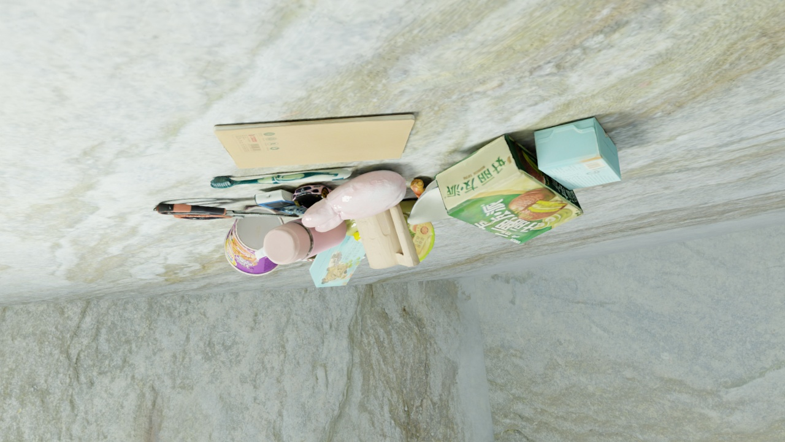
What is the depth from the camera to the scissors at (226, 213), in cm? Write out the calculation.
Edge pixels: (154, 209), (298, 216)
Actual size across the line of sight ≈ 23.1 cm
Apparent size = √((298 − 154)² + (216 − 209)²) = 144 px
Focal length ≈ 560 px
Distance = focal length × actual size ÷ apparent size = 560 × 23.1 ÷ 144 = 89.8 cm
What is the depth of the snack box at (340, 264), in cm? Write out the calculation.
Edge pixels: (313, 281), (363, 248)
Actual size across the line of sight ≈ 12.4 cm
Apparent size = √((363 − 313)² + (281 − 248)²) = 60 px
Distance = focal length × actual size ÷ apparent size = 560 × 12.4 ÷ 60 = 115.7 cm
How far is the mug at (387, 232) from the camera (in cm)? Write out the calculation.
Edge pixels: (394, 205), (414, 266)
Actual size across the line of sight ≈ 10.5 cm
Apparent size = √((414 − 394)² + (266 − 205)²) = 64 px
Distance = focal length × actual size ÷ apparent size = 560 × 10.5 ÷ 64 = 91.9 cm
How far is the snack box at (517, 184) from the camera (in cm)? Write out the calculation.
Edge pixels: (436, 176), (582, 213)
Actual size across the line of sight ≈ 21.3 cm
Apparent size = √((582 − 436)² + (213 − 176)²) = 151 px
Distance = focal length × actual size ÷ apparent size = 560 × 21.3 ÷ 151 = 79.0 cm
